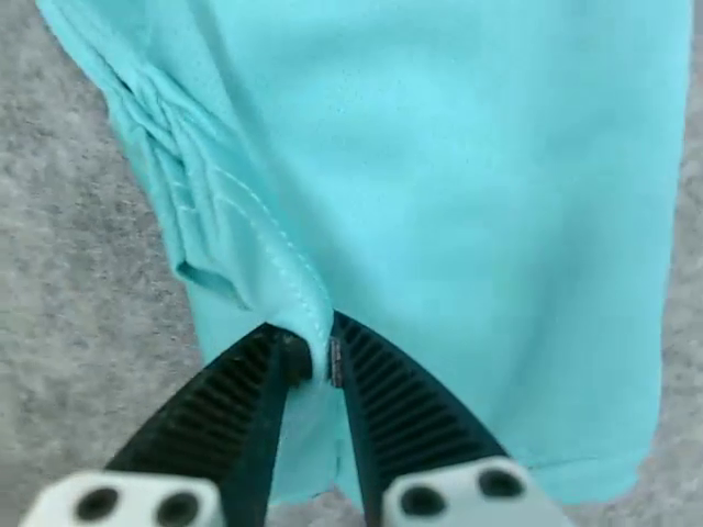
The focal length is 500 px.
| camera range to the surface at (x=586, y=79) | 122 millimeters. |
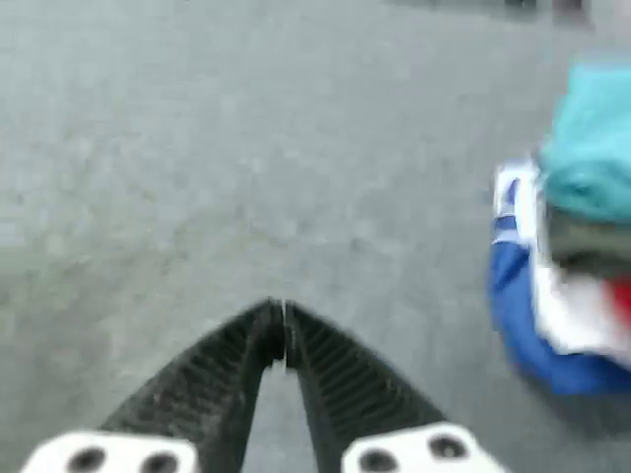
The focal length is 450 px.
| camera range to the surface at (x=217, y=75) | 347 millimeters. |
